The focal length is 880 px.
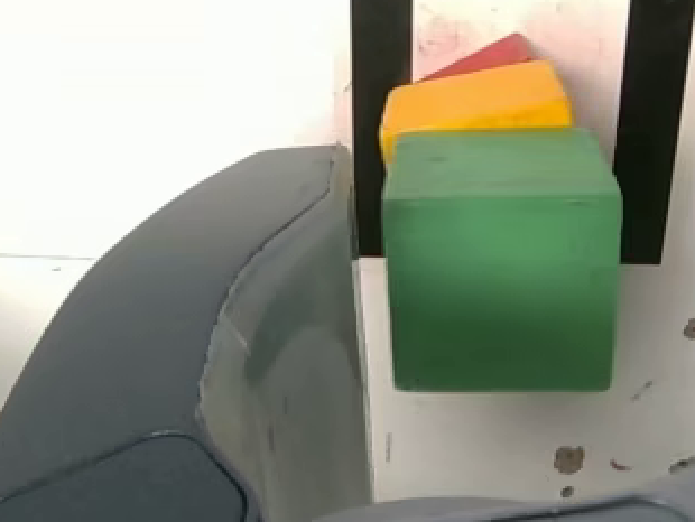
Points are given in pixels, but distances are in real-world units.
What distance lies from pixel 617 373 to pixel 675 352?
0.065ft

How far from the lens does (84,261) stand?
30.0 cm

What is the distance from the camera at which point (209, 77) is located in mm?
267

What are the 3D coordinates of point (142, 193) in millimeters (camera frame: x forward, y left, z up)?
(286, 67, 22)

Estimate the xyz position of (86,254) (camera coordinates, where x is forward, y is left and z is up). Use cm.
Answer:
(29.8, 8.9, 0.2)

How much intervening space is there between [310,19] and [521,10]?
0.201 ft

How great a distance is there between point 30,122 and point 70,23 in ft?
0.119

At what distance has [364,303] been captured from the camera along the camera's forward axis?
0.970ft

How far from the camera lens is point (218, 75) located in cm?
26.7

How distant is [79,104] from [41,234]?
0.050 metres

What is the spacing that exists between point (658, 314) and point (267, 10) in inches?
6.19

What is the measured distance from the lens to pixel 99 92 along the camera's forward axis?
0.895 feet

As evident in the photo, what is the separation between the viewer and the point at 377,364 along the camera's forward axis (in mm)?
305

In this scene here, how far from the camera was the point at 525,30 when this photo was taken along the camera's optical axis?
0.252m

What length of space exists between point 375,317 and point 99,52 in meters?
0.123

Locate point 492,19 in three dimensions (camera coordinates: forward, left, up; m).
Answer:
(0.251, -0.042, 0.070)

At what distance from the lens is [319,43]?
26.0 centimetres

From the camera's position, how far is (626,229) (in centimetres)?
27.4
